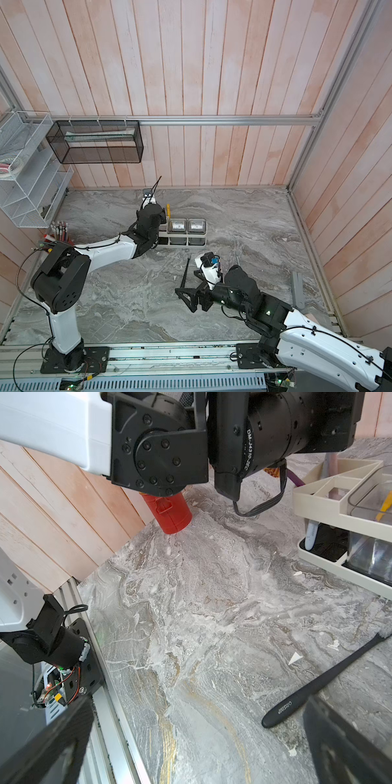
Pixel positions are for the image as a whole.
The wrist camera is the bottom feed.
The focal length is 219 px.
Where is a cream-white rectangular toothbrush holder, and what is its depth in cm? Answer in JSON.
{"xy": [317, 506], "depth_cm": 27.6}
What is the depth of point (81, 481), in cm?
60.0
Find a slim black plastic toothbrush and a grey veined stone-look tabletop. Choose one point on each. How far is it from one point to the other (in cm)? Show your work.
Slim black plastic toothbrush: pixel (326, 678), depth ~ 24.9 cm
Grey veined stone-look tabletop: pixel (204, 603), depth ~ 40.1 cm
Offset in the image plane ~ 15.3 cm
Depth offset = 40.1 - 24.9 = 15.2 cm
Straight-line distance = sqrt(offset in the image plane**2 + depth offset**2) = sqrt(15.3**2 + 15.2**2) = 21.6 cm
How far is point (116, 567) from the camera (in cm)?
61.4
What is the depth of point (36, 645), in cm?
35.5
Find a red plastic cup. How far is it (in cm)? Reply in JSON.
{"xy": [170, 514], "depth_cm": 55.6}
